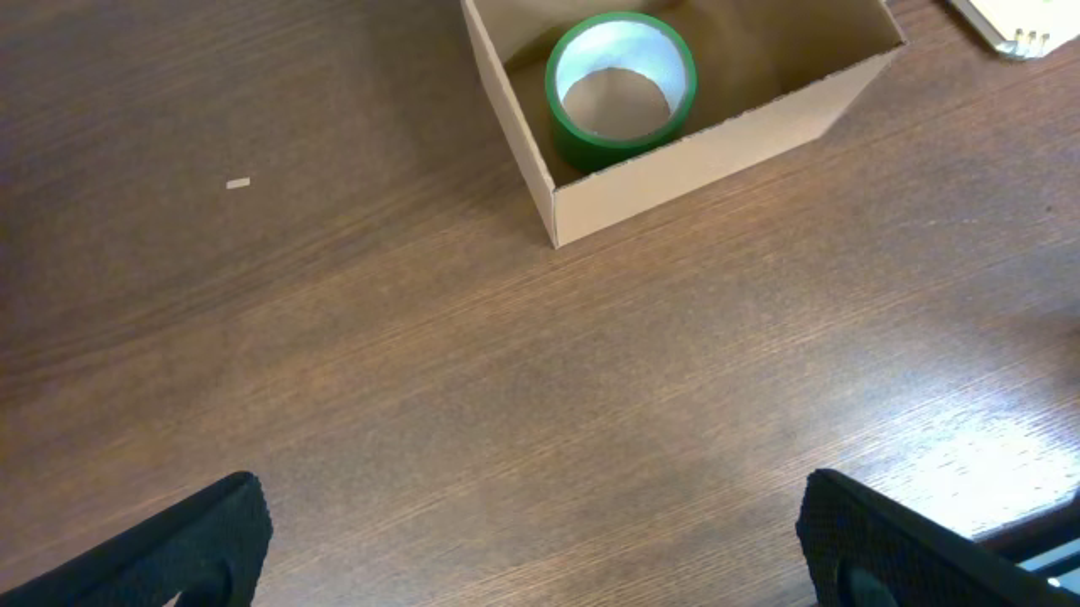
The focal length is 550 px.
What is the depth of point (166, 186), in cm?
38.7
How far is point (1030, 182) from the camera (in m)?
0.352
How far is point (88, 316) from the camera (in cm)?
37.4
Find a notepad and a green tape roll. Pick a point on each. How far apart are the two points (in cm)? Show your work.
Notepad: pixel (1025, 26), depth ≈ 35.5 cm
Green tape roll: pixel (625, 41), depth ≈ 34.7 cm
Difference in the image plane ≈ 26.3 cm
Depth difference = 35.5 - 34.7 = 0.8 cm
Total distance = √(difference in the image plane² + depth difference²) = √(26.3² + 0.8²) = 26.3 cm
